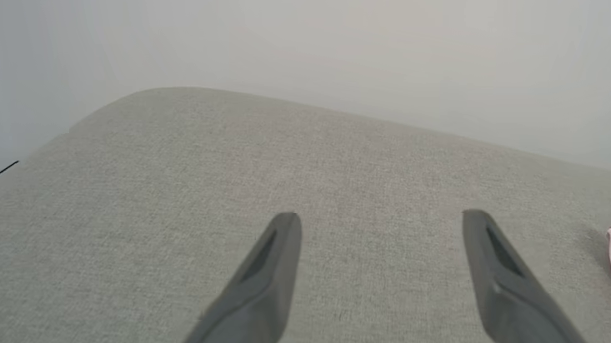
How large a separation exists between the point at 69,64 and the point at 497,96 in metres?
0.671

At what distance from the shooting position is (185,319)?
0.229 metres

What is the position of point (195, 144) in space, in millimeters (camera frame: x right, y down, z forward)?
(-90, -23, 368)

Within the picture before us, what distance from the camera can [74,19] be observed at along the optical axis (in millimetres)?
664

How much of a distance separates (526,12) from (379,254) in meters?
0.450

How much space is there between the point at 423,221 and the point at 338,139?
0.426 ft

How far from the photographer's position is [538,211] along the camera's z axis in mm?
296

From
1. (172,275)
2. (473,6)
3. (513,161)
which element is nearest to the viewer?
(172,275)

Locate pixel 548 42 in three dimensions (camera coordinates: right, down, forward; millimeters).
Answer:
(345, -187, 522)

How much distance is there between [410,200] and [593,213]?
15.4 cm

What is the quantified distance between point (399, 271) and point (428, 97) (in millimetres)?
418

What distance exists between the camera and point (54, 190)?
0.313 metres

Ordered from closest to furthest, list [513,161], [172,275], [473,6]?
[172,275] → [513,161] → [473,6]

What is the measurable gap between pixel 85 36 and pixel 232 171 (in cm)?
48.4

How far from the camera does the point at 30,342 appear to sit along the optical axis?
221mm

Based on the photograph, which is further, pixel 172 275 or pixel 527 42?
pixel 527 42

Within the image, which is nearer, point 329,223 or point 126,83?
point 329,223

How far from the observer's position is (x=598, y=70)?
524 millimetres

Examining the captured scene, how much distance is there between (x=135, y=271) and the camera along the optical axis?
0.253 metres

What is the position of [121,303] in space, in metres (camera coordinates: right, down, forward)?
(-0.095, 0.069, 0.237)

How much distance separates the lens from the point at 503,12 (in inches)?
20.34

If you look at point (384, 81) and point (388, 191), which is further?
point (384, 81)

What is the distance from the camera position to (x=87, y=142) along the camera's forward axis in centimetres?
37.0
